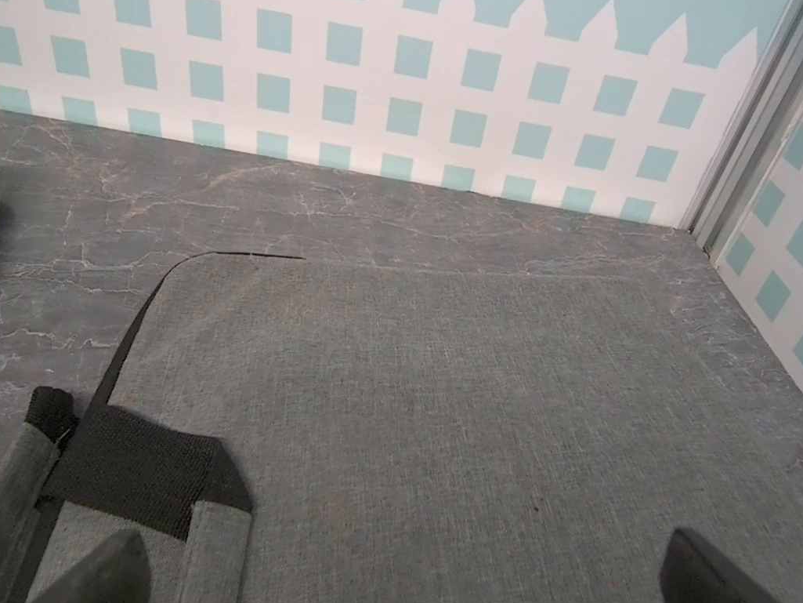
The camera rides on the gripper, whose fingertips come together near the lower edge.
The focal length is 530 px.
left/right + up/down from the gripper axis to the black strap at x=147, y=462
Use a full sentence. The in-plane displacement from the gripper axis to the black strap at x=147, y=462 amounts to 0.099 metres to the left and 0.058 metres down.
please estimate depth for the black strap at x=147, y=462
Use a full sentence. The black strap at x=147, y=462 lies at roughly 0.198 metres from the camera.
